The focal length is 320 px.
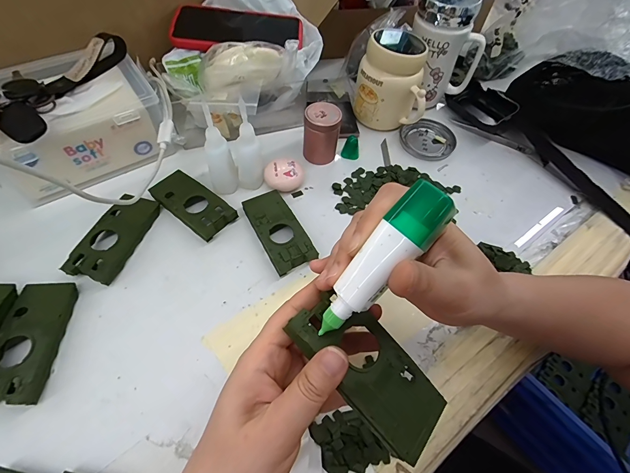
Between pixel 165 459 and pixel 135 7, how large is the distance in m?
0.49

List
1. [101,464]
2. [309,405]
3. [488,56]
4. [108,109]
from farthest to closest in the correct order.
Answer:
[488,56]
[108,109]
[101,464]
[309,405]

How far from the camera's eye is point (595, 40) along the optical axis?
368mm

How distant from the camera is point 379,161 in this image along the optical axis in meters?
0.43

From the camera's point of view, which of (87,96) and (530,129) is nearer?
(87,96)

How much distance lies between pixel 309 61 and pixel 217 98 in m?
0.14

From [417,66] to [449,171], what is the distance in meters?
0.14

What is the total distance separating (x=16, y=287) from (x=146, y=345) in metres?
0.14

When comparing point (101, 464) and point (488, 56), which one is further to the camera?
point (488, 56)

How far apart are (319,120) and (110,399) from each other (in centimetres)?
34.1

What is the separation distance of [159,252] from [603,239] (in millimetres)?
513

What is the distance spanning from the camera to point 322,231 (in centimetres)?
36.8

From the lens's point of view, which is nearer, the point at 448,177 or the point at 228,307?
the point at 228,307

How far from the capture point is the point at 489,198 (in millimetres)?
409

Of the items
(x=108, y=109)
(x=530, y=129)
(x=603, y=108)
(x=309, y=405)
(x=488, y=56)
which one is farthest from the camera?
(x=488, y=56)

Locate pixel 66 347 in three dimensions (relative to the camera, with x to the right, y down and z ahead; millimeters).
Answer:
(-224, 100, 285)

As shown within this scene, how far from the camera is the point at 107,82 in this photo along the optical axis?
14.02 inches

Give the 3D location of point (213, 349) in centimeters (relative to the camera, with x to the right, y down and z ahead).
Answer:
(-9.3, 10.4, 29.1)

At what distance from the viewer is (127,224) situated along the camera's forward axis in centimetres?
34.0

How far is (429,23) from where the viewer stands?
0.40 m

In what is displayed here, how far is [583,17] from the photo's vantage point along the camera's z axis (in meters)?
0.44

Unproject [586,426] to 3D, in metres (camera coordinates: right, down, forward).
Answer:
(0.568, 0.398, 0.661)

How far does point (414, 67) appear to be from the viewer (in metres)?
0.40
